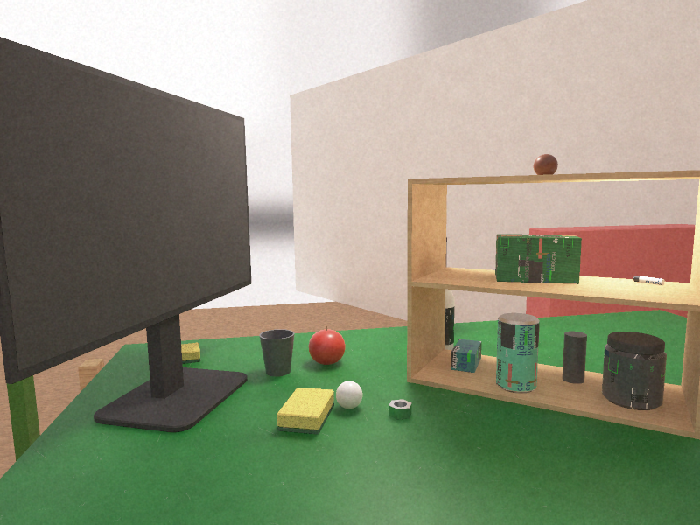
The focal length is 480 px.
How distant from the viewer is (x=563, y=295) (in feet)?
2.34

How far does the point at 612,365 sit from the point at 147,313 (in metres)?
0.72

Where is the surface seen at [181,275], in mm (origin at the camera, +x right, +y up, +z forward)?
(-285, -21, 804)

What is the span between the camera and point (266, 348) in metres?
0.89

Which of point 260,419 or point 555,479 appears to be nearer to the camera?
point 555,479

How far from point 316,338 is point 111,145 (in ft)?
1.63

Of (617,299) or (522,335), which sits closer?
(617,299)

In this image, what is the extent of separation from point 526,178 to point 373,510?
1.660ft

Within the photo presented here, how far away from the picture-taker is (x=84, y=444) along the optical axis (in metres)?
0.66

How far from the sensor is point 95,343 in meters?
0.62

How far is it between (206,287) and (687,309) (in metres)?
0.76

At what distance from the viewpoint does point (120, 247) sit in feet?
2.17

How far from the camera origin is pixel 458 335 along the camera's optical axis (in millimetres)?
1140

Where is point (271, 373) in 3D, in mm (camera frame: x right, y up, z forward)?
(-148, -209, 897)

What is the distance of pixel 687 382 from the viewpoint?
2.444 ft

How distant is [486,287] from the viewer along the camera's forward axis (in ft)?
2.54
